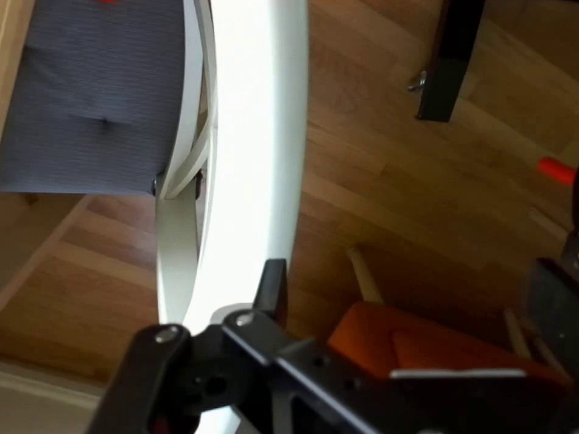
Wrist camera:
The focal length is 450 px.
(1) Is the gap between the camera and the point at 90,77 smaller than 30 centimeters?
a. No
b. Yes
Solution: a
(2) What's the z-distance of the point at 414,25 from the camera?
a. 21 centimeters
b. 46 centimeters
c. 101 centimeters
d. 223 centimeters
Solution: c
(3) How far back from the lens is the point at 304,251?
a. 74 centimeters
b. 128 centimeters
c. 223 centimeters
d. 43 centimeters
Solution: b
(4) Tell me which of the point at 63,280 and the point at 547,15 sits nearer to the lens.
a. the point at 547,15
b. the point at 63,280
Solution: a
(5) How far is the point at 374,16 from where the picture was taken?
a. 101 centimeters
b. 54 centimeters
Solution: a
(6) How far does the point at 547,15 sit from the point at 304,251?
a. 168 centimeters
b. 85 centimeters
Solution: b
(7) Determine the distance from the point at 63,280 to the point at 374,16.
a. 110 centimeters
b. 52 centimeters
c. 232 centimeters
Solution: a
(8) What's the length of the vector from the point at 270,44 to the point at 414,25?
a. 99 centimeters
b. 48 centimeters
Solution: a
